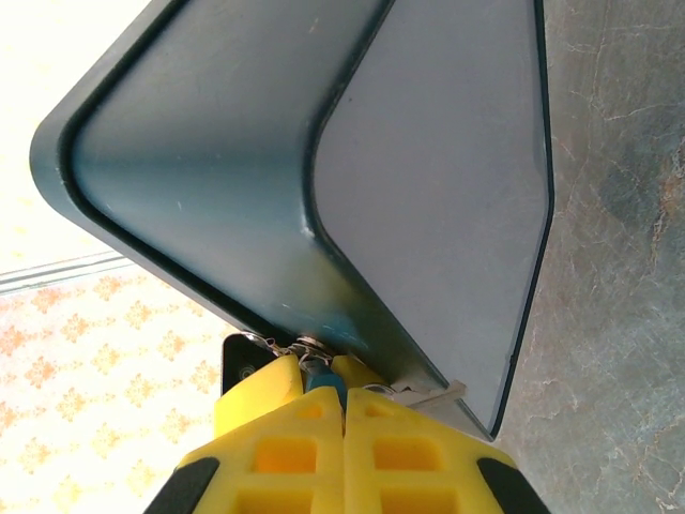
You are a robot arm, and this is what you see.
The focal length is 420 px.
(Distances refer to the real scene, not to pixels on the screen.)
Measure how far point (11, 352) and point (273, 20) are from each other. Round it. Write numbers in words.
Ninety-eight centimetres

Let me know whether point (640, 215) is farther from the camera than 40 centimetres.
Nope

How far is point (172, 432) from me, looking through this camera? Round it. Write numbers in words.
Seventy-two centimetres

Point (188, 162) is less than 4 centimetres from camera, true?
Nope

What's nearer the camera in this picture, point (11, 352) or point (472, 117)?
Point (472, 117)

